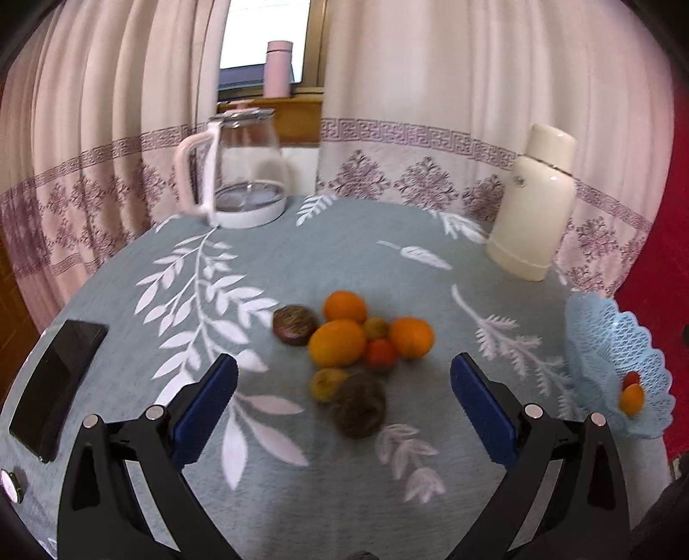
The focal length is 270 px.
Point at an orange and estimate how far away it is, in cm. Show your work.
Location: (339, 340)
Edges: (308, 344), (366, 344)
Apparent size = 366 − 308 = 58 px
Real size ≈ 4.5 cm
Distance = focal length × real size / apparent size = 270 × 4.5 / 58 = 20.9 cm
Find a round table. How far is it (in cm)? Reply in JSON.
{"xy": [301, 258], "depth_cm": 33.4}
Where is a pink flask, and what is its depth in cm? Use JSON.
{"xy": [277, 69], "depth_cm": 45.7}
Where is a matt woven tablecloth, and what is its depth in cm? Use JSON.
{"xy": [344, 258], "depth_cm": 34.1}
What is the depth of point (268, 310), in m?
0.25
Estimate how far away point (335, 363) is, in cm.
19.6
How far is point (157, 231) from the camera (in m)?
0.36
